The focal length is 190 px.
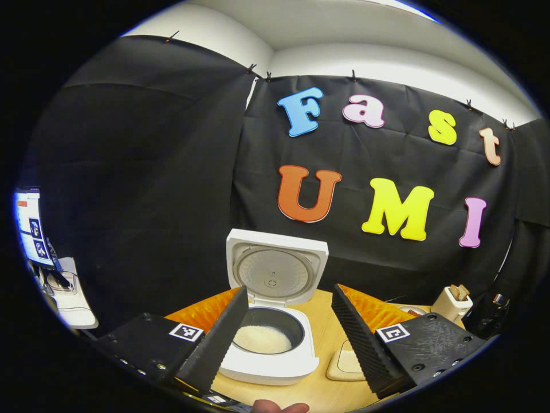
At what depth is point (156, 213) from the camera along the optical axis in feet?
2.236

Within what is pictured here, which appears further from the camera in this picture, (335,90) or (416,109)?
(335,90)

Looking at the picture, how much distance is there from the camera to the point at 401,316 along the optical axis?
71 mm

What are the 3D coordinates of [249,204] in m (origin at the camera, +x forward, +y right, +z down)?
(0.956, -0.135, -0.012)

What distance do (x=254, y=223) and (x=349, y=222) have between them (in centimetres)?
48.0

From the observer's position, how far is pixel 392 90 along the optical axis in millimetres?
640

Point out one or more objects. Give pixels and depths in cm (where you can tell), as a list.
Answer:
- white rice cooker (269, 338): 37.9 cm
- pale wooden table (327, 390)

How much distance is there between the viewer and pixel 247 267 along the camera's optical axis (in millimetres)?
407

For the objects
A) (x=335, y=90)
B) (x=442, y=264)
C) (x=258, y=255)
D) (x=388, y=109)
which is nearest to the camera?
(x=258, y=255)

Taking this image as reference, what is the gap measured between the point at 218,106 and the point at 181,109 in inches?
8.38

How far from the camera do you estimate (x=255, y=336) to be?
0.380m

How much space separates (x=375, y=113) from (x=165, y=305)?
5.157 feet

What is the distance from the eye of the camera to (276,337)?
0.386 metres

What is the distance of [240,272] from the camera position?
0.414 meters

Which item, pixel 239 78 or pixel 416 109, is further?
pixel 239 78

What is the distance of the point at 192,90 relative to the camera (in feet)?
2.076

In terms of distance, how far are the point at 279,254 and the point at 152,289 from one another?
776mm

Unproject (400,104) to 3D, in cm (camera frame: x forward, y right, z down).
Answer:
(63.6, 62.6, -61.1)
